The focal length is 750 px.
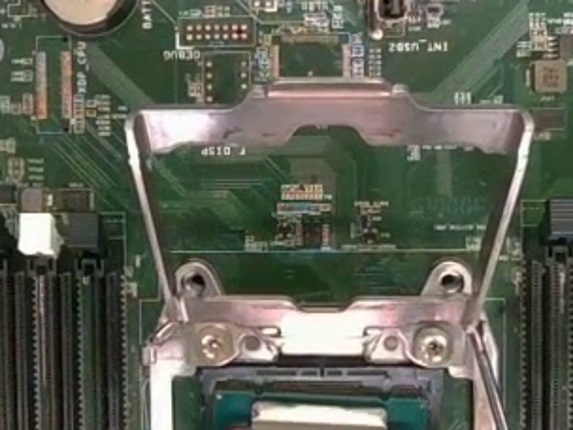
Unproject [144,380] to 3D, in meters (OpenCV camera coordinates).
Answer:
(-0.031, 0.036, 0.165)

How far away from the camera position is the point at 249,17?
16.2cm

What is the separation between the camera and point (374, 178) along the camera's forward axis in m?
0.163

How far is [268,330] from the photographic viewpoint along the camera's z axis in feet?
0.524

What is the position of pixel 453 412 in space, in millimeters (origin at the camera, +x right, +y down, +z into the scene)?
(36, 42, 163)

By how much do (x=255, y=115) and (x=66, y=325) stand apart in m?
0.061

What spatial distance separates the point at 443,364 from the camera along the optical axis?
0.158 m

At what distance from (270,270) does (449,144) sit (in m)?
0.047

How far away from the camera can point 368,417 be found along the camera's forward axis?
0.157 m

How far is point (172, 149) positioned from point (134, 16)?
1.21 inches

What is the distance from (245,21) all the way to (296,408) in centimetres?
8.4

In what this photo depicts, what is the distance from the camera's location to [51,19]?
6.40 inches

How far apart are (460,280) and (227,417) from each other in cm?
5.8

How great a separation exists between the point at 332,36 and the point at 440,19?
23 millimetres

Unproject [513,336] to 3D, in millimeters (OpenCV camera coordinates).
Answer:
(49, 26, 162)

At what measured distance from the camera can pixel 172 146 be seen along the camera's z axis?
0.161m

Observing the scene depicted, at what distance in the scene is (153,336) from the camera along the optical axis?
163 millimetres

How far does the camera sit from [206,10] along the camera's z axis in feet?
0.533
